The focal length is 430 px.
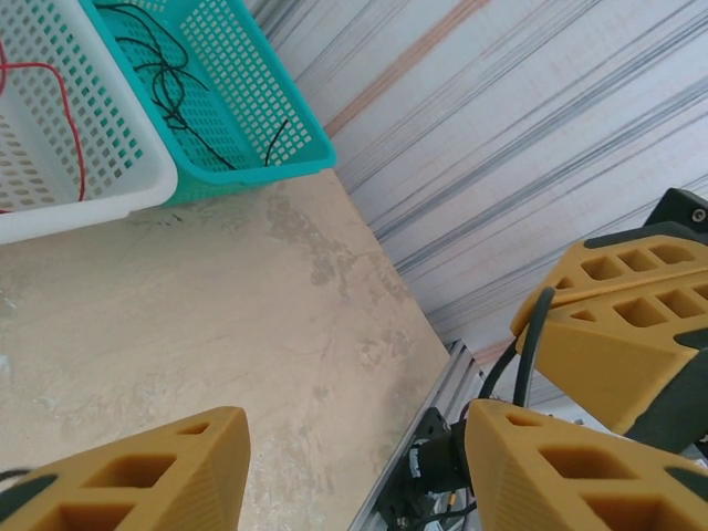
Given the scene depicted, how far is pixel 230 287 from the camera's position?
0.48 metres

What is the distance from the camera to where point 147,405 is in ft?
1.17

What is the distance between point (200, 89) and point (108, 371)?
0.42 meters

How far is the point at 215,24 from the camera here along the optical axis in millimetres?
598

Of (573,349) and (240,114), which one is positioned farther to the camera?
(240,114)

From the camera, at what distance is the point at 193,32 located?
612 millimetres

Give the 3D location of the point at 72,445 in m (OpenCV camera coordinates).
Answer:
(-0.197, 0.130, 0.304)

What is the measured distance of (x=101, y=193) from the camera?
37.2 cm

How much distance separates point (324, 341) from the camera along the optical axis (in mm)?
550

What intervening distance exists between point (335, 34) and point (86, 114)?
54.0 centimetres

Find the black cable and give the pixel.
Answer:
(528,343)

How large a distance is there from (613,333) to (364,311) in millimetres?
535

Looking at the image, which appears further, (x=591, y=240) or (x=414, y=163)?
(x=414, y=163)

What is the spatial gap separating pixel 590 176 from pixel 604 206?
0.05m

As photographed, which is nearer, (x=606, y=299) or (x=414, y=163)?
(x=606, y=299)

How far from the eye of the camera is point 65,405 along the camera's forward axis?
31.4cm

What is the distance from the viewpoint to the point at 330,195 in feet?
2.39

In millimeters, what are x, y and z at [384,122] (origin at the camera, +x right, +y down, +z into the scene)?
(63, -255, 783)
